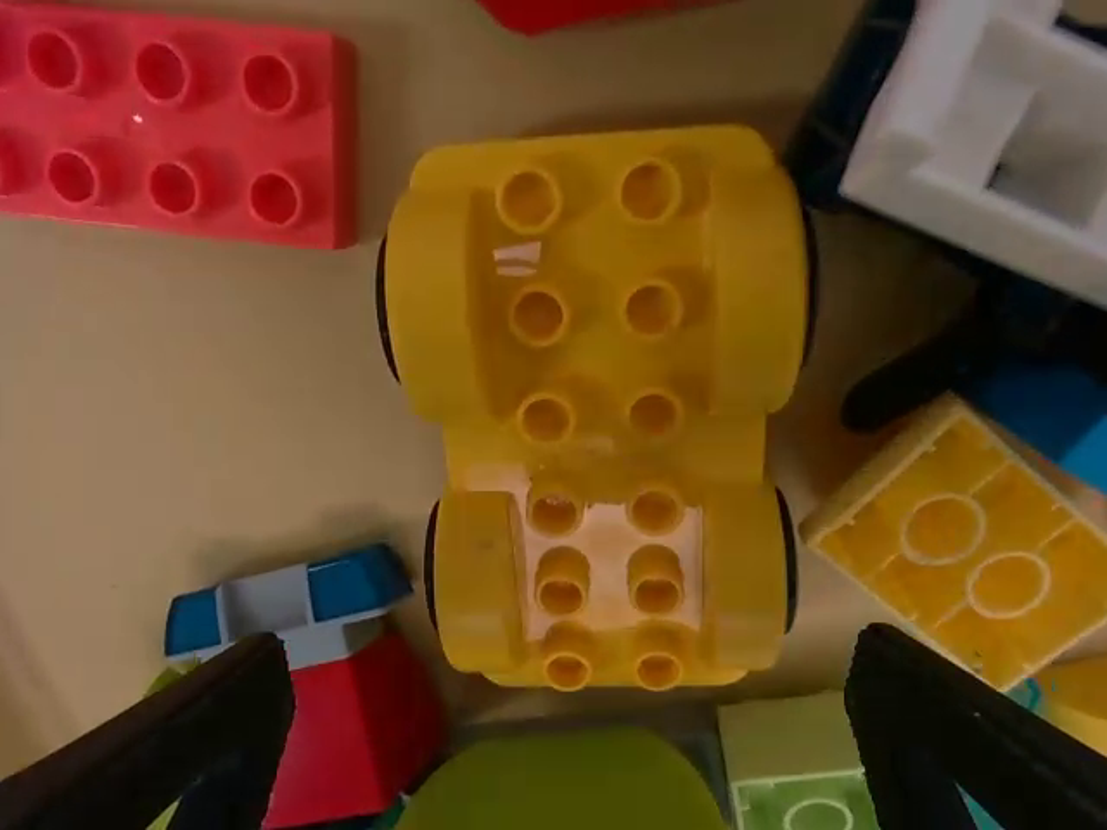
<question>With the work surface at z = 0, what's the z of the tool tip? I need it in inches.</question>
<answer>approximately 1.8 in</answer>
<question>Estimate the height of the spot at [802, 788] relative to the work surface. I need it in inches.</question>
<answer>approximately 0.9 in</answer>
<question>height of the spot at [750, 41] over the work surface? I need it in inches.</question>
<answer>approximately 0.0 in</answer>
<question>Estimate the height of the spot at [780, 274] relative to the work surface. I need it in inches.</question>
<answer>approximately 1.2 in</answer>
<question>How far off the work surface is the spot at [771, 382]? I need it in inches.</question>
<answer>approximately 1.1 in</answer>
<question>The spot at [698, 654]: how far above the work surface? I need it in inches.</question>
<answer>approximately 0.9 in</answer>
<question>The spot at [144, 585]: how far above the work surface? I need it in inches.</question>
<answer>approximately 0.0 in</answer>
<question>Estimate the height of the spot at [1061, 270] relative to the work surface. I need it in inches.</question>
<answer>approximately 2.0 in</answer>
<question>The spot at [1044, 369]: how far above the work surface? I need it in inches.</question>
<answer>approximately 1.0 in</answer>
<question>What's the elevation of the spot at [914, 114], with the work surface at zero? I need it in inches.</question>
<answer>approximately 2.3 in</answer>
